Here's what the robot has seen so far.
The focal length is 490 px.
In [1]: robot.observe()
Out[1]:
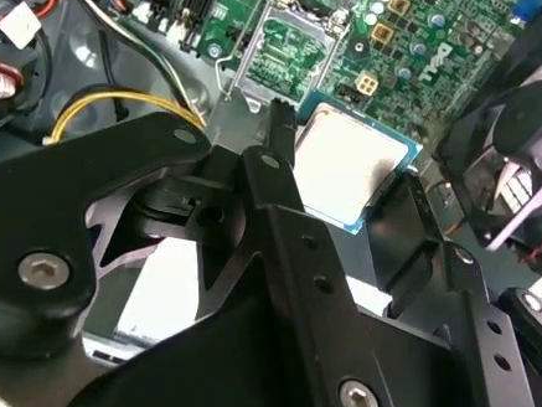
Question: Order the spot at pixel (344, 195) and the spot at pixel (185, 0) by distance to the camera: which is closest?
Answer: spot at pixel (344, 195)

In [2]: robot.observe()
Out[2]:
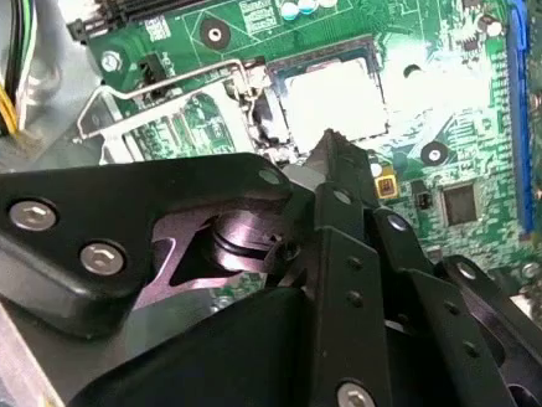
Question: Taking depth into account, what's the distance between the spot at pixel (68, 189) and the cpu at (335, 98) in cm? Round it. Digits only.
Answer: 13

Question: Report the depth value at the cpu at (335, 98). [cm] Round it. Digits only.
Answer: 20

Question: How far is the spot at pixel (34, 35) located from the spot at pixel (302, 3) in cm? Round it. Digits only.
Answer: 10

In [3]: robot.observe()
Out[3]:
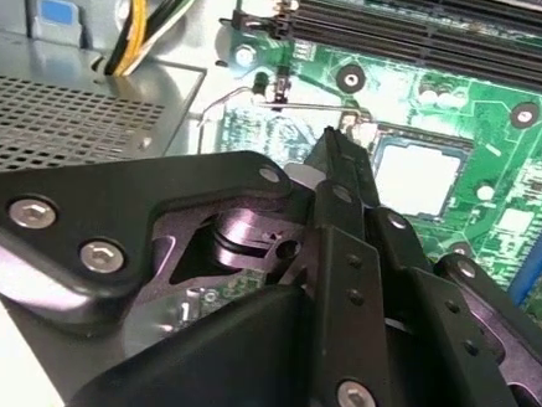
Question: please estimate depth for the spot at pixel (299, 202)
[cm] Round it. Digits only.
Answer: 12

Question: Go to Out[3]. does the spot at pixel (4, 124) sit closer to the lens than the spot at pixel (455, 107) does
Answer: Yes

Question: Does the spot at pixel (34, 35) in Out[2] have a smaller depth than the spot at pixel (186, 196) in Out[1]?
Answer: No

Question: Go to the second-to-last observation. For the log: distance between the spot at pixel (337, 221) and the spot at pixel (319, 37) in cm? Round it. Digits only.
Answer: 10

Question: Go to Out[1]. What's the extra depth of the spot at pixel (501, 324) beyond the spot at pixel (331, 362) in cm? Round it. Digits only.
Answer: 3

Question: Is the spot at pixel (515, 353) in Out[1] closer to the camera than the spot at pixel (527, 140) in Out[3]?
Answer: Yes

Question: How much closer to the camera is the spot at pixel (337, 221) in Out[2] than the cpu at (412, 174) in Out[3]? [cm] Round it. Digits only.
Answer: 10

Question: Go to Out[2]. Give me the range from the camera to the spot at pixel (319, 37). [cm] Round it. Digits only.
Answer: 19

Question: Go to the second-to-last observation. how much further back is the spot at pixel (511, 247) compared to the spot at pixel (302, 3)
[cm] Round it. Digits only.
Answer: 6

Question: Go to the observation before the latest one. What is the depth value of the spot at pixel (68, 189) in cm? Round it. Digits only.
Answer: 8

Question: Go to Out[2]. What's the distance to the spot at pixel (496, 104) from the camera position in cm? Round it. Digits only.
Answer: 20

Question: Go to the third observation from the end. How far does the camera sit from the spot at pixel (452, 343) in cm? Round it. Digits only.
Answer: 9

